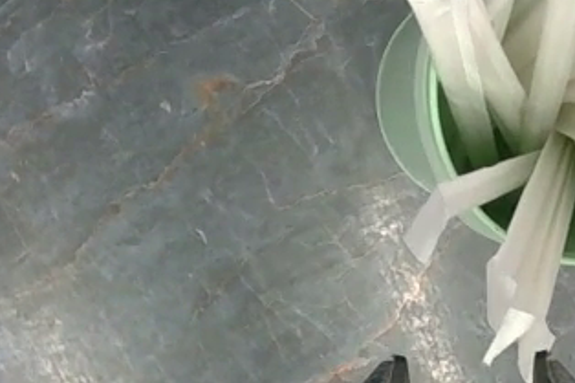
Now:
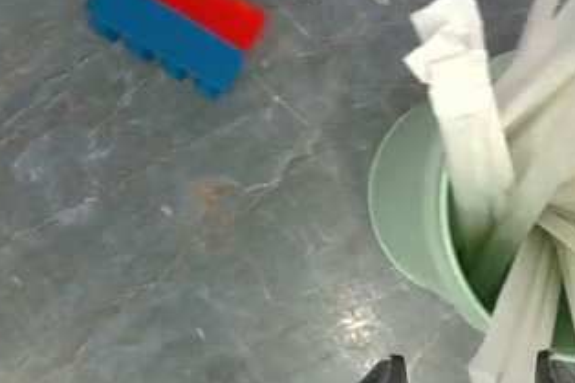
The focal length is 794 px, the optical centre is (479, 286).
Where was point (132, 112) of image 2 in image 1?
[128, 1]
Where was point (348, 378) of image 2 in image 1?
[354, 286]
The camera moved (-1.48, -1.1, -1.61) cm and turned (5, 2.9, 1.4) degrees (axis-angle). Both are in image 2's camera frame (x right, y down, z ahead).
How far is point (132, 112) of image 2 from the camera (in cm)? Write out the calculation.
Same point in image 1: (128, 1)
Lens distortion: small
With the camera's turn undone = (128, 1) rotated by (-5, -2.9, -1.4) degrees = (83, 80)
Parallax in x = 83 - 132 = -49 px
Pixels from centre = 83 - 479 = -396 px
Depth = (focal length * move right - pixels from centre * move ahead) / parallax = (794 * (-1.48) - (-396) * (-1.61)) / (-49) = (-1175.12 - 637.56) / (-49) = -1812.68 / (-49) = 37.0 cm
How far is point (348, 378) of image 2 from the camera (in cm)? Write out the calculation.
Same point in image 1: (354, 286)
Lens distortion: small
With the camera's turn undone = (354, 286) rotated by (-5, -2.9, -1.4) degrees = (313, 359)
Parallax in x = 313 - 348 = -35 px
Pixels from centre = 313 - 479 = -166 px
Depth = (focal length * move right - pixels from centre * move ahead) / parallax = (794 * (-1.48) - (-166) * (-1.61)) / (-35) = (-1175.12 - 267.26) / (-35) = -1442.38 / (-35) = 41.2 cm
